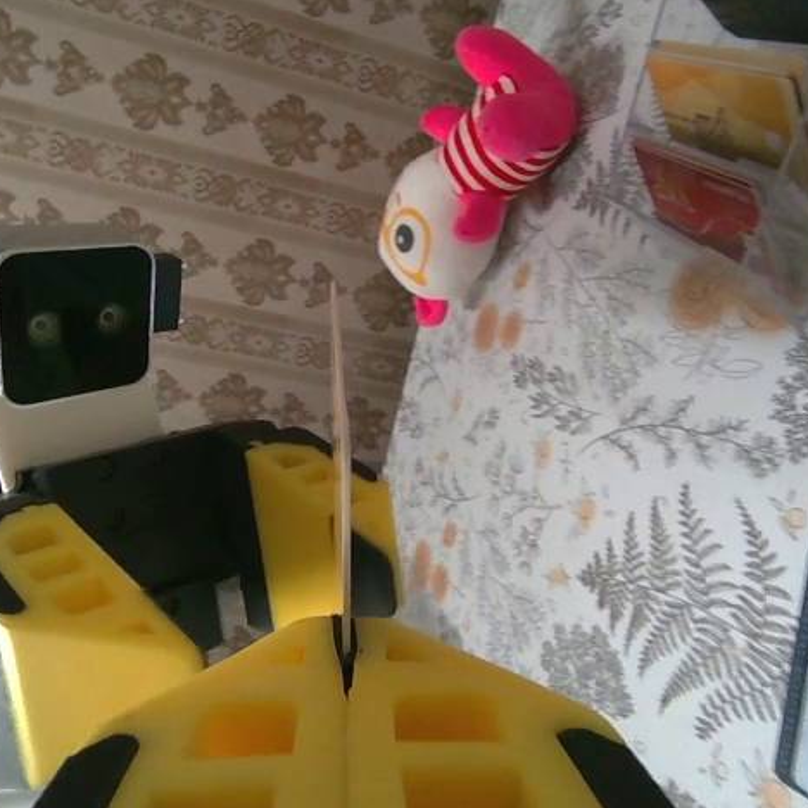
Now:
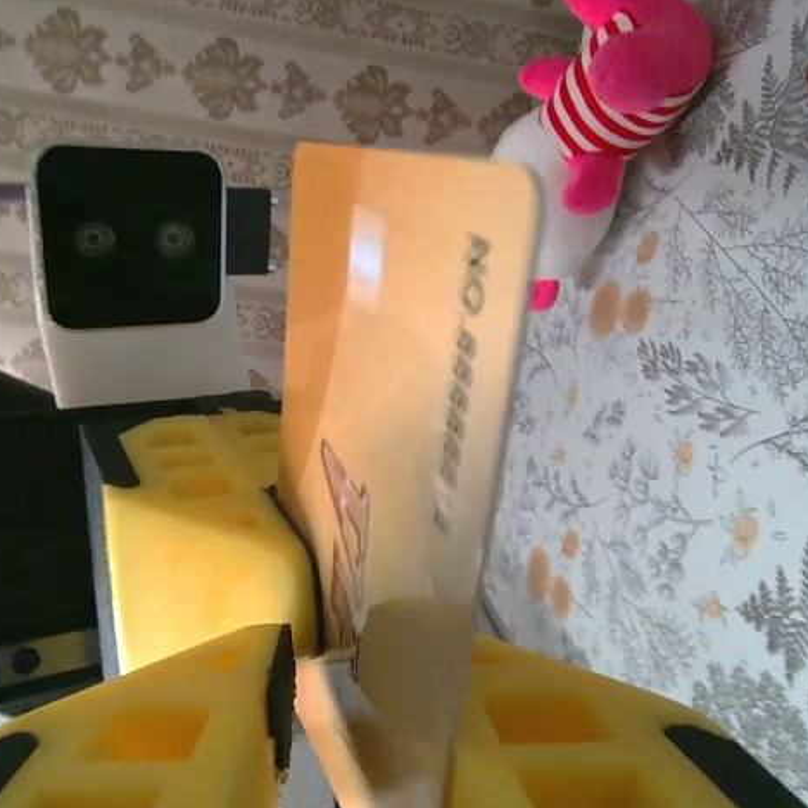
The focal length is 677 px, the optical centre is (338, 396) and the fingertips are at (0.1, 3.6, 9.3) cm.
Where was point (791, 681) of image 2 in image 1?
[613, 629]
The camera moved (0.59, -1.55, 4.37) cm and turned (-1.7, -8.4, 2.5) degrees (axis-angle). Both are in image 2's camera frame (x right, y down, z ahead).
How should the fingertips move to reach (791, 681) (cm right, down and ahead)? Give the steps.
Same point in image 1: (613, 629)
Lens distortion: small
Without the rotation = (613, 629) rotated by (1.7, 8.4, -2.5) degrees = (744, 608)
Disparity in y = 608 - 681 = -73 px
Pixels from centre = 608 - 396 = 212 px
Depth = (focal length * move down - pixels from centre * move ahead) / disparity = (677 * (-1.55) - 212 * 4.37) / (-73) = (-1049.35 - 926.44) / (-73) = -1975.79 / (-73) = 27.1 cm
Right of the camera: about 18.4 cm
Down from the camera: about 11.6 cm
From the fingertips = (right, down, depth) - fingertips = (18.4, 11.6, 27.1) - (0.1, 3.6, 9.3) = (18.3, 8.0, 17.8) cm
Is that point where the fingertips would close? no
